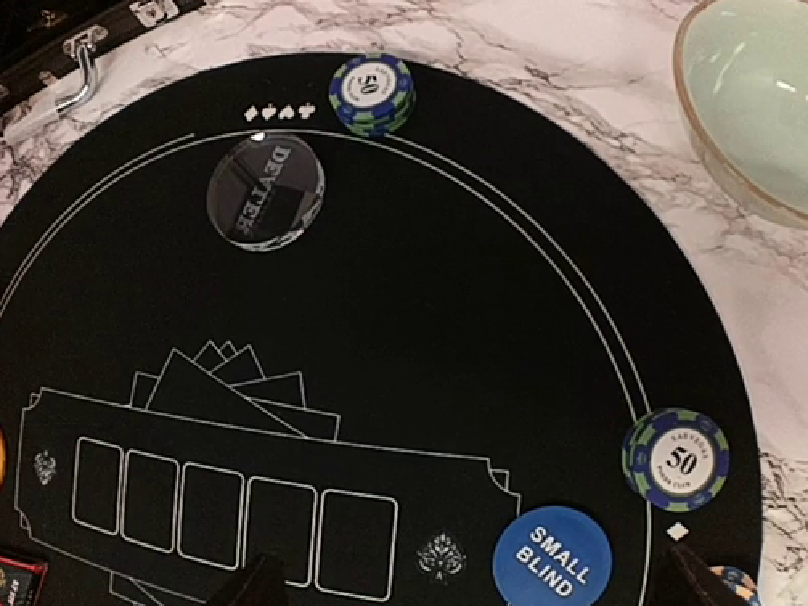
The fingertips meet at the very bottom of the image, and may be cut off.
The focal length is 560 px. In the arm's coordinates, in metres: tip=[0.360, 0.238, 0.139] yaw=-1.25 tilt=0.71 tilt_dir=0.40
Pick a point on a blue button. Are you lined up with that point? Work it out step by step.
Blue button: at (551, 556)
Where the gripper would land, going straight down: (489, 511)
Error right in the image ≈ 0.025 m
Error up in the image ≈ -0.020 m
Image right, in the arm's axes = (cos(yaw), sin(yaw)) = (cos(-1.25), sin(-1.25)) = (0.315, -0.949)
Image up, in the arm's axes = (-sin(yaw), cos(yaw)) = (0.949, 0.315)
Move = error right × image right + error up × image up = 0.025 × (0.315, -0.949) + (-0.020) × (0.949, 0.315) = (-0.011, -0.030) m
Goal = tip + move = (0.360, 0.238) + (-0.011, -0.030) = (0.349, 0.208) m
Length of the move = √((-0.011)² + (-0.030)²) = 0.032 m
Lined up (within 0.02 m)? 0.032 ≥ 0.02, so no
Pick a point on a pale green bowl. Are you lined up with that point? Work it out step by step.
Pale green bowl: at (802, 119)
Where the gripper would land, going straight down: (489, 511)
Error right in the image ≈ 0.154 m
Error up in the image ≈ 0.164 m
Image right, in the arm's axes = (cos(yaw), sin(yaw)) = (cos(-1.25), sin(-1.25)) = (0.315, -0.949)
Image up, in the arm's axes = (-sin(yaw), cos(yaw)) = (0.949, 0.315)
Move = error right × image right + error up × image up = 0.154 × (0.315, -0.949) + 0.164 × (0.949, 0.315) = (0.204, -0.094) m
Goal = tip + move = (0.360, 0.238) + (0.204, -0.094) = (0.564, 0.144) m
Length of the move = √(0.204² + (-0.094)²) = 0.225 m
Lined up (within 0.02 m)? 0.225 ≥ 0.02, so no
